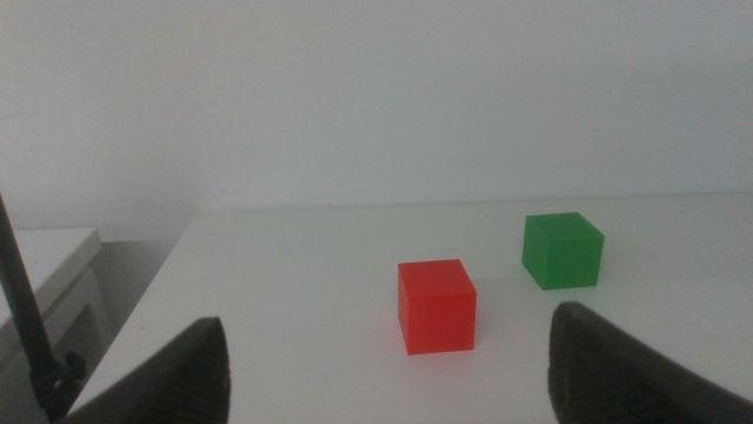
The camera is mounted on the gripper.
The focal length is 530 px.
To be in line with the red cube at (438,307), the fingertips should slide 40 millimetres to the right.
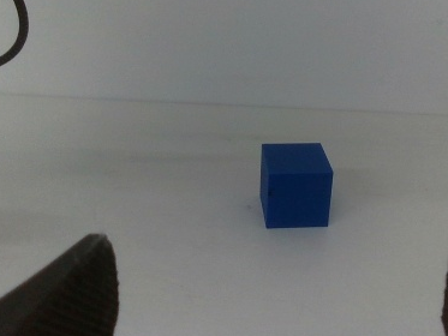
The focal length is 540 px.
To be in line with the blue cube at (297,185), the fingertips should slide 26 millimetres to the right.
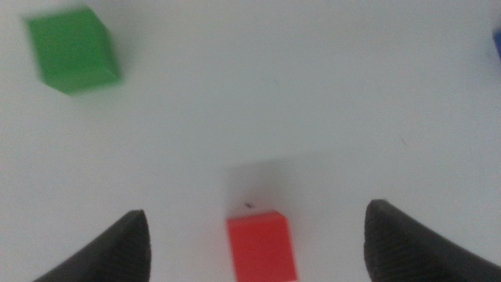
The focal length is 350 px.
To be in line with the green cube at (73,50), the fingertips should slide 143 millimetres to the left.
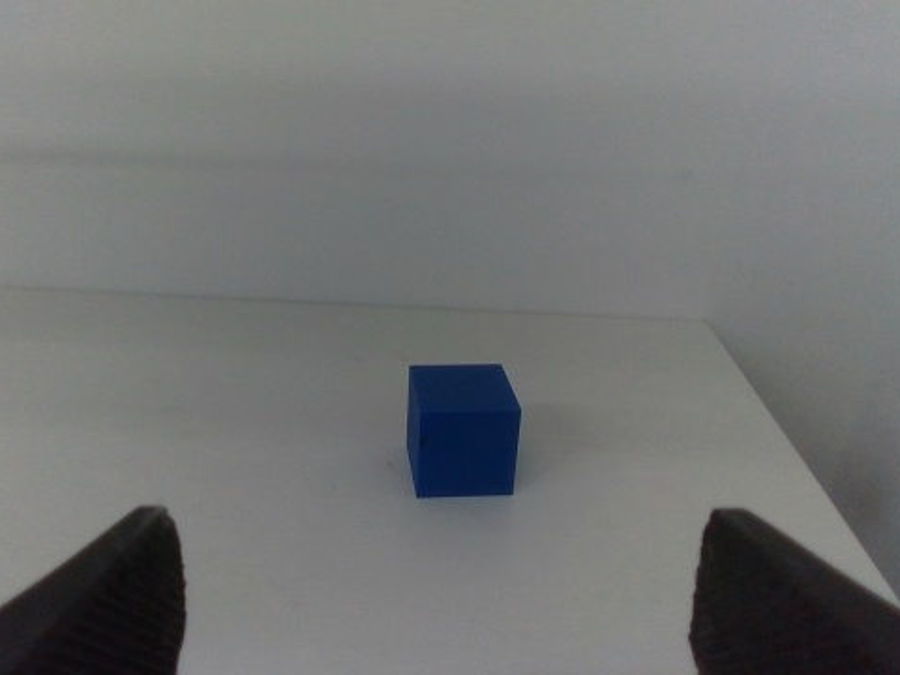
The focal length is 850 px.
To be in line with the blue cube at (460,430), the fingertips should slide 24 millimetres to the right.
